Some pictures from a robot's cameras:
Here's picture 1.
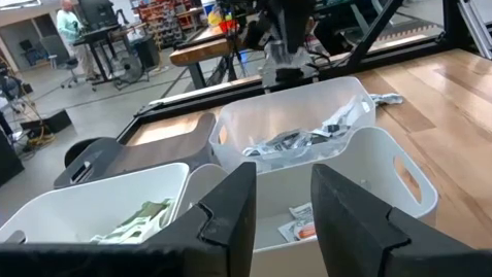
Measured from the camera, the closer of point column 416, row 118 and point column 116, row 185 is point column 116, row 185.
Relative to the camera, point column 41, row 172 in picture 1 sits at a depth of 2919 millimetres.
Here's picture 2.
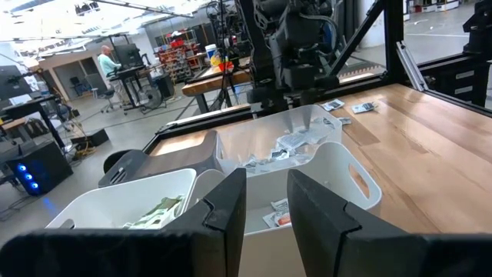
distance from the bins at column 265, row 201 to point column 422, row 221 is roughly 193 millimetres
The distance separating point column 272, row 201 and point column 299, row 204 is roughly 290 millimetres.
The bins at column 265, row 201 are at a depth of 369 millimetres.
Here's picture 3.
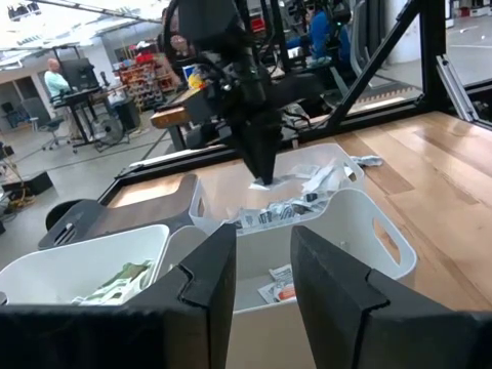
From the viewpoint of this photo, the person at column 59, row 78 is 4165 millimetres away.
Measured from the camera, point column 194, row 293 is 62 millimetres away.
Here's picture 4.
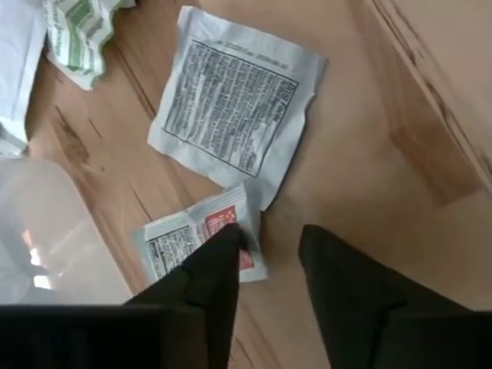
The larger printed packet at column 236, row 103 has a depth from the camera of 104 millimetres.
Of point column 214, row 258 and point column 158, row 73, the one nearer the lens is point column 214, row 258.
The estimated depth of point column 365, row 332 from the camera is 66 millimetres.
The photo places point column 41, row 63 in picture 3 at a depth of 4227 millimetres.
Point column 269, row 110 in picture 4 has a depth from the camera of 100 millimetres.
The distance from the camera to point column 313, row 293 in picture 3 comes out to 84 millimetres.
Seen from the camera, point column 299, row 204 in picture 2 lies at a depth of 87 millimetres.
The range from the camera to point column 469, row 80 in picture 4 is 80 millimetres.
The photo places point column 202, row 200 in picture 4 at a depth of 114 millimetres.
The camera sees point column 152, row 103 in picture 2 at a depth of 4571 millimetres.
